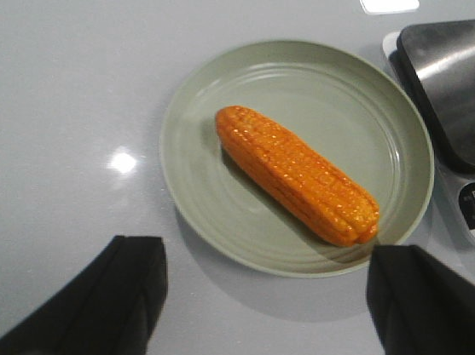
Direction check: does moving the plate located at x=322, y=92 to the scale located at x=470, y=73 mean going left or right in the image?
Right
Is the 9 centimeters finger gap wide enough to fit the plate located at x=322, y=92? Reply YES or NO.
NO
